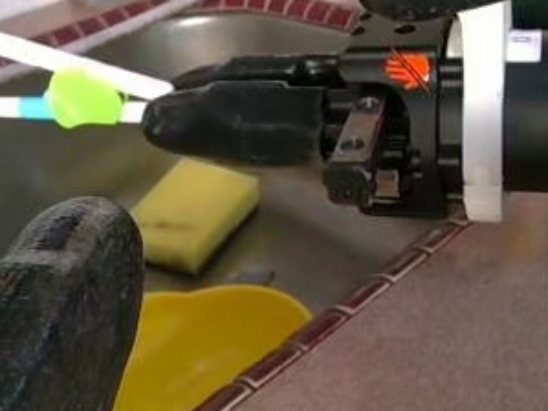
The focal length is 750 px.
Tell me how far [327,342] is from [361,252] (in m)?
0.292

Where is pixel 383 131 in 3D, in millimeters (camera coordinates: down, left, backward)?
(-21, -31, -206)

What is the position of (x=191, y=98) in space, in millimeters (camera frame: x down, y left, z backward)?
(-33, 25, -223)

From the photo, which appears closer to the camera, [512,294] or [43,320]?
[43,320]

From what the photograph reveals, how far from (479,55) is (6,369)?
154 millimetres

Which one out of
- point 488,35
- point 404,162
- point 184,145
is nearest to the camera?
point 488,35

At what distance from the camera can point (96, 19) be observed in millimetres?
518

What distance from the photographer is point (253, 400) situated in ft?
0.643

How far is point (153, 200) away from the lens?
1.775ft

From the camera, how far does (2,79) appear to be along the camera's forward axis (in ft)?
1.482

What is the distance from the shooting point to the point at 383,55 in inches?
7.94

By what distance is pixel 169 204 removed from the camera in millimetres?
539

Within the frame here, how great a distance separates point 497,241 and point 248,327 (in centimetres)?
17.2

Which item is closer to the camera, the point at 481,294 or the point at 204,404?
the point at 204,404

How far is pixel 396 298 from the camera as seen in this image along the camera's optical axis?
22.4cm

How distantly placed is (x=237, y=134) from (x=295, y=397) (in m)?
0.076

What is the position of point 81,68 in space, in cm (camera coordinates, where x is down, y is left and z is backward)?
(-4.7, 6.6, -25.3)

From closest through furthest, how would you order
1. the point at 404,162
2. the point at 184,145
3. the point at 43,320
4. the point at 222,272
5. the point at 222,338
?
the point at 43,320 → the point at 404,162 → the point at 184,145 → the point at 222,338 → the point at 222,272

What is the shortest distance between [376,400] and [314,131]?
75 millimetres

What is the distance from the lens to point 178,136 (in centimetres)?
22.7

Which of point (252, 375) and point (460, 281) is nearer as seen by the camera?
point (252, 375)

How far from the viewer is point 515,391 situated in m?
0.187

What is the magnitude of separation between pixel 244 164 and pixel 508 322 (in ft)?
0.293
